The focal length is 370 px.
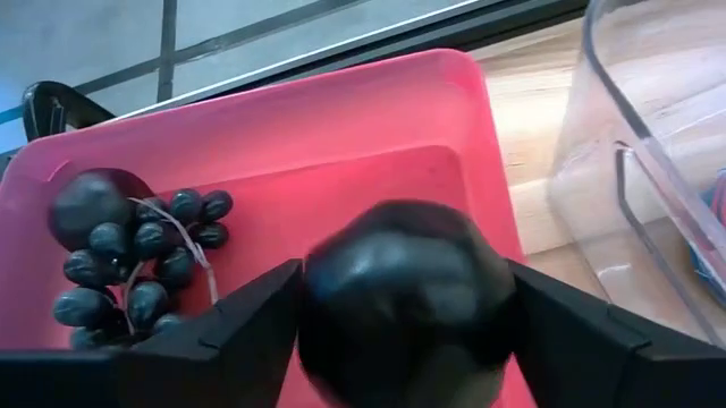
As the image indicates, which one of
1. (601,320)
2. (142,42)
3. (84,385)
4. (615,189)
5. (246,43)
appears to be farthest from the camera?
(142,42)

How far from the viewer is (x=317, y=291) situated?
0.289 feet

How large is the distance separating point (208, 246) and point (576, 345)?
196 millimetres

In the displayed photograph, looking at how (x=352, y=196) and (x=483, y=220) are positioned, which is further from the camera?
(x=352, y=196)

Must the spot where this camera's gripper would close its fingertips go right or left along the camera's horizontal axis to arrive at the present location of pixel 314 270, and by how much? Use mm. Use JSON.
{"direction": "left", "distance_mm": 23}

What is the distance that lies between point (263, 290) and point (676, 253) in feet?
0.630

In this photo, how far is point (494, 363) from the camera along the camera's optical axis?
84 mm

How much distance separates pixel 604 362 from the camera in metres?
0.063

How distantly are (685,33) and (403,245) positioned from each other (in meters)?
0.237

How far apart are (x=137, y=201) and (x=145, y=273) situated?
40mm

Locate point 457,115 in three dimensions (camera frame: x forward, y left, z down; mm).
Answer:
(192, -48, -48)

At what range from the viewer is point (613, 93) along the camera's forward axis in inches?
3.79

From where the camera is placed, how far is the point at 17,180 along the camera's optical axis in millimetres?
198

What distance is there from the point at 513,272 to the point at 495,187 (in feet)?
0.212

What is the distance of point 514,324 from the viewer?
0.291ft

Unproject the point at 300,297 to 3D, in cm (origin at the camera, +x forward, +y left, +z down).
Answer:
(9.5, 1.7, 2.3)

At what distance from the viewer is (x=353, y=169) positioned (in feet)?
0.742

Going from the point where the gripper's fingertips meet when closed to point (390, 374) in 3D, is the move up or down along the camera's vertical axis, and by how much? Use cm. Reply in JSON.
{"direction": "down", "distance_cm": 1.7}

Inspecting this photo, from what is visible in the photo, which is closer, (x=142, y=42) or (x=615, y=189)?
(x=615, y=189)

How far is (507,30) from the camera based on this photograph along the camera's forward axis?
22.7 centimetres

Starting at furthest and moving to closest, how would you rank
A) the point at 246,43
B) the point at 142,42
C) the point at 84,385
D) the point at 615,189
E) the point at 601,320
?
the point at 142,42 → the point at 246,43 → the point at 615,189 → the point at 601,320 → the point at 84,385

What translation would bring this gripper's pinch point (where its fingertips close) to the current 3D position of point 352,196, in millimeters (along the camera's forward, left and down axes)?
(111, 19, -25)

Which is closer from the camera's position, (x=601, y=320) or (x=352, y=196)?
(x=601, y=320)

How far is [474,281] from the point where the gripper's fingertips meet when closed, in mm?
32

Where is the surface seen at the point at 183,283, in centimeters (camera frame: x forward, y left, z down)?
(19.9, 10.0, 4.2)

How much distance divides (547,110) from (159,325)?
234mm

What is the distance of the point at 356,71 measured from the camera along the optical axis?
16.8 centimetres
